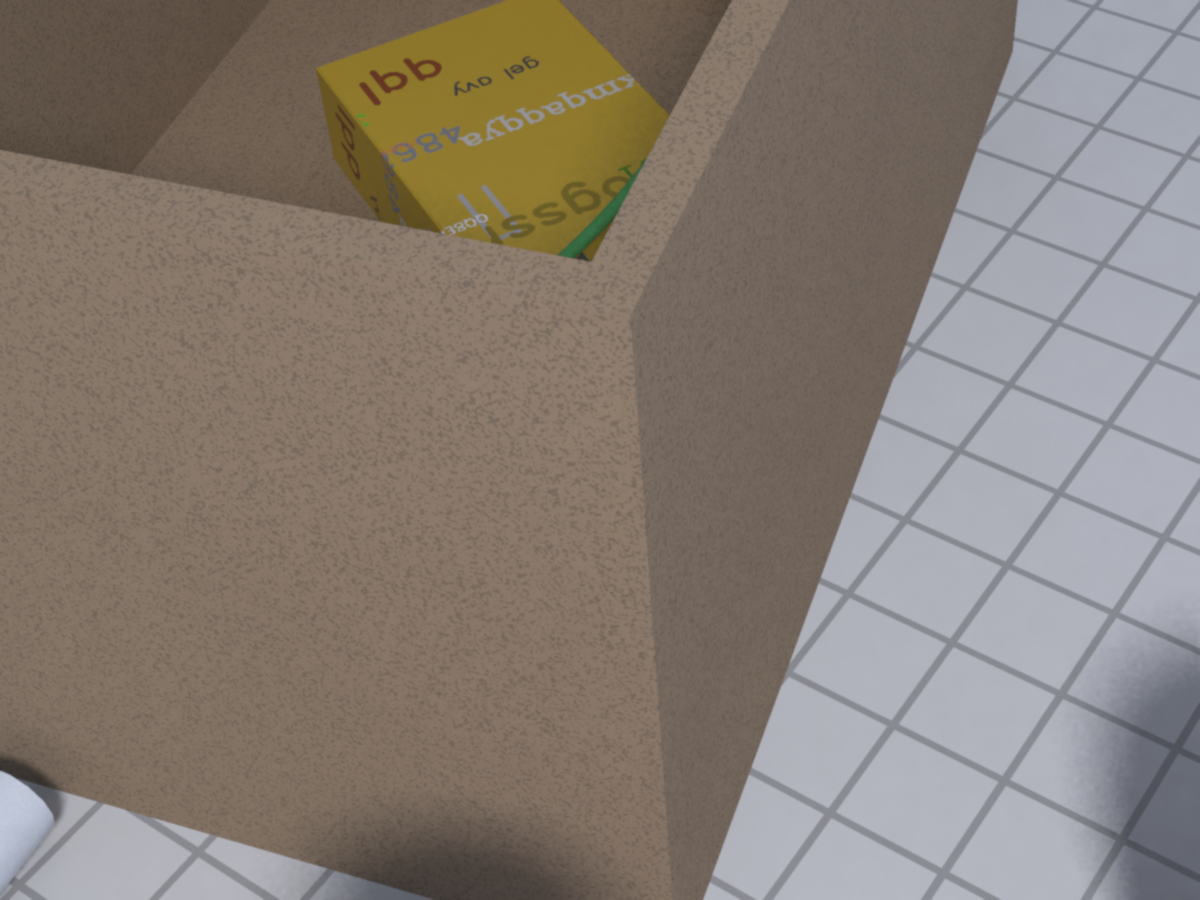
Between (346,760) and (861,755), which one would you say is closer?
(346,760)

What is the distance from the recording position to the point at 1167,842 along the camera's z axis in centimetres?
51.1

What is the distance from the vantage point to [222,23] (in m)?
0.767

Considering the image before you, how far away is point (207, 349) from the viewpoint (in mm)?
383

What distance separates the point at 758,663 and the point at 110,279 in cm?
20.9

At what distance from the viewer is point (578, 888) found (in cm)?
48.3

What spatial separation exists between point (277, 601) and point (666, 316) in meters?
0.128

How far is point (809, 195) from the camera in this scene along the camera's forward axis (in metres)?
0.454

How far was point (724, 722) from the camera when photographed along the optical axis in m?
0.487

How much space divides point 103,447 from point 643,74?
378mm

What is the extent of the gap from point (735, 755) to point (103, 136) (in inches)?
13.47

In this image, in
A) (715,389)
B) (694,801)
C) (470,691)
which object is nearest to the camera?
(715,389)

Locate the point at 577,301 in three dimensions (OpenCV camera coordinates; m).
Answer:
(-0.004, -0.025, 0.340)

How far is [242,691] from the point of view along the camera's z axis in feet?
1.547

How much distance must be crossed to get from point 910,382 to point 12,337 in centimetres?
31.5

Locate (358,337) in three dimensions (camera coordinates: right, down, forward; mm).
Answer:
(-44, -21, 365)

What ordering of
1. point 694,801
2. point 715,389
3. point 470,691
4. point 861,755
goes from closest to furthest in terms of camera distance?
point 715,389 → point 470,691 → point 694,801 → point 861,755

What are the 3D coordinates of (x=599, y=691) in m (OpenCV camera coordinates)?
(0.000, 0.051, 0.420)

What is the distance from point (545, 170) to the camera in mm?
647

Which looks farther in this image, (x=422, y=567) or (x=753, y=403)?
(x=753, y=403)

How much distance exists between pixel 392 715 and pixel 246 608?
0.042m

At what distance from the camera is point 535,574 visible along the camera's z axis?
1.306ft
